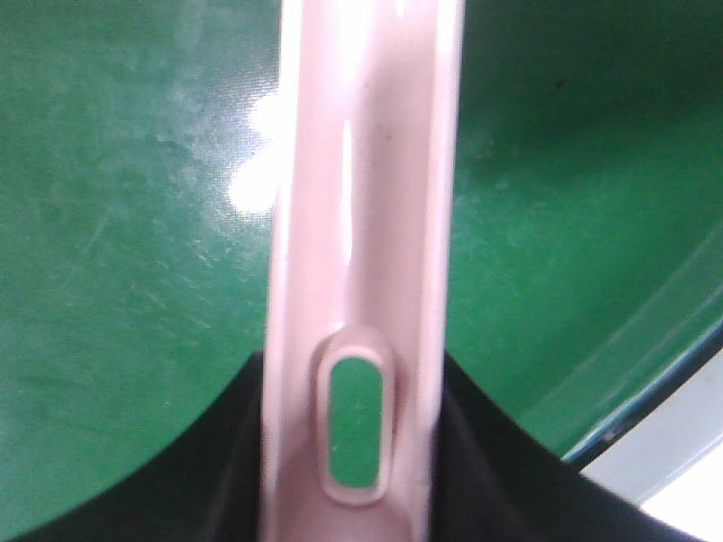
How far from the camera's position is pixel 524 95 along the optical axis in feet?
0.606

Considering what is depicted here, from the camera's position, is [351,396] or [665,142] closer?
[665,142]

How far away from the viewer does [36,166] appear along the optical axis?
228 mm

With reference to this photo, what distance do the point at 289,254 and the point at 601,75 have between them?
0.428 ft

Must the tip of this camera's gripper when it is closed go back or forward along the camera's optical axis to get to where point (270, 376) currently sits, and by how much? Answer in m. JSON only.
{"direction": "back", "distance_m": 0.025}

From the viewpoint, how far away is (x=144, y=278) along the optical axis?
0.244 meters

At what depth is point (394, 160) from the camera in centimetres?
11.0

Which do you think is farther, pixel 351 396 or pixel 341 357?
pixel 351 396

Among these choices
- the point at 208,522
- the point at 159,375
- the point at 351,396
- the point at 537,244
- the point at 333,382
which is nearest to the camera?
the point at 208,522

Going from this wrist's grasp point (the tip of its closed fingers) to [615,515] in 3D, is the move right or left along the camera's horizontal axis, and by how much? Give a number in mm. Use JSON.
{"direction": "right", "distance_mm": 30}

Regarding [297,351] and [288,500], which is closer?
[288,500]

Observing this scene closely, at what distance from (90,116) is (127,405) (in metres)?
0.145

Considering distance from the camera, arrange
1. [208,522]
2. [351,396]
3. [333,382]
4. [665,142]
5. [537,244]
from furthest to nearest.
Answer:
[351,396], [537,244], [665,142], [333,382], [208,522]

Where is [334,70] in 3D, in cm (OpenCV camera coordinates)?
(-0.2, -3.5, 11.1)

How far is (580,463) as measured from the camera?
24.0cm

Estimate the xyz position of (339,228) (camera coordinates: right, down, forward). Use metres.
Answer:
(-0.002, -0.004, 0.114)

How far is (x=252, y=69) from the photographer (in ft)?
0.644

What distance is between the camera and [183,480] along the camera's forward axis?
0.071 meters

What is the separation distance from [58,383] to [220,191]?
144 mm

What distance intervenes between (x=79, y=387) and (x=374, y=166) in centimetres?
23.3

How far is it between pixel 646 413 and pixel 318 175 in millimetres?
181

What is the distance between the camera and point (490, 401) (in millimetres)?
91

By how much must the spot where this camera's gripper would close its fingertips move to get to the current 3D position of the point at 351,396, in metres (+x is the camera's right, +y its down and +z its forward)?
(0.002, 0.033, 0.115)

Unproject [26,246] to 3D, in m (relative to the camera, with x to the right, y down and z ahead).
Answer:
(-0.140, 0.000, 0.246)

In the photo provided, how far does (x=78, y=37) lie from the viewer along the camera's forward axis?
0.202 m

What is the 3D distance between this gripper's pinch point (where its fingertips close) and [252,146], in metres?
0.117

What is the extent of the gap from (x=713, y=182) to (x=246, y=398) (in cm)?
17.3
